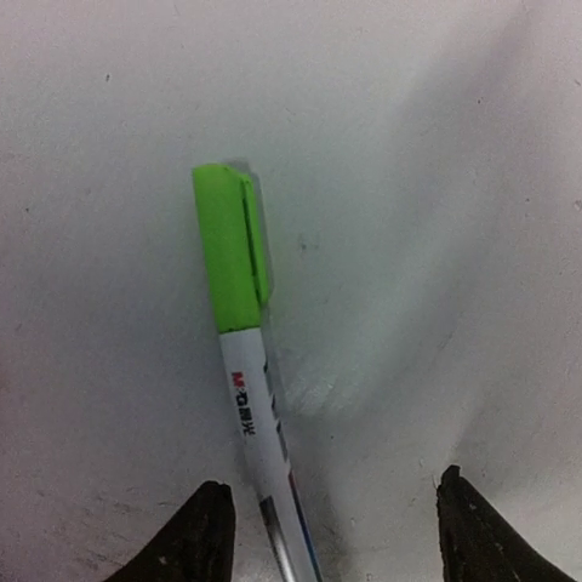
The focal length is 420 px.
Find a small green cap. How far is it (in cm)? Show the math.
Pixel: (226, 203)
Endpoints: (204, 250), (262, 241)
Size in pixels = sqrt((262 - 204)**2 + (250 - 241)**2) = 59 px
Physical size ~ 1.4 cm
Depth = focal length * physical size / size in pixels = 420 * 1.4 / 59 = 10.0 cm
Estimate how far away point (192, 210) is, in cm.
10.8
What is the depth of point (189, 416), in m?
0.10
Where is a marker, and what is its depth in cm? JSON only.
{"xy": [234, 249], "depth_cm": 9.8}
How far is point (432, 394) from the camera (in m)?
0.10
